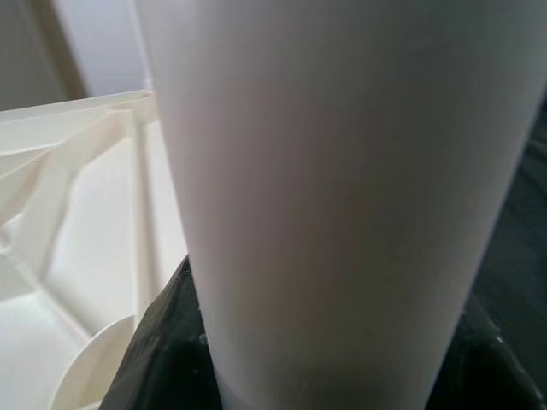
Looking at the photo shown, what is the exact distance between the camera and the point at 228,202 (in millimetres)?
55

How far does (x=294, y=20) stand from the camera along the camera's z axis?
0.04m

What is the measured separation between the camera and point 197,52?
4.9cm

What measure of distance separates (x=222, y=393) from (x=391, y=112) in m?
0.06

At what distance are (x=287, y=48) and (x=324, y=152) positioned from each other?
0.01m

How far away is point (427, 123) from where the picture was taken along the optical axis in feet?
0.16

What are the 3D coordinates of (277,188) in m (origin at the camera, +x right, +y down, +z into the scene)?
(0.001, -0.002, 0.050)

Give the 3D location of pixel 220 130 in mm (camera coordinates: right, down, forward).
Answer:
(-8, -10, 51)

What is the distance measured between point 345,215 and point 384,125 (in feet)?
0.04

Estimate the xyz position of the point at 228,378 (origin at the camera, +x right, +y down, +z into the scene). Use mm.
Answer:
(-8, 33, 64)

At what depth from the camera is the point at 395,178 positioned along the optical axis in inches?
1.94

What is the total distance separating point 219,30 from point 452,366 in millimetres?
68

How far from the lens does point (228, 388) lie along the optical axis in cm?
6.4

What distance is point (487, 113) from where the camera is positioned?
0.07 meters

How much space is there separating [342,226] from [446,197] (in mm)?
32

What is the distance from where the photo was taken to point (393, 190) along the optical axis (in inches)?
1.97

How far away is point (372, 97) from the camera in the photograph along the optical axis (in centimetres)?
4.4
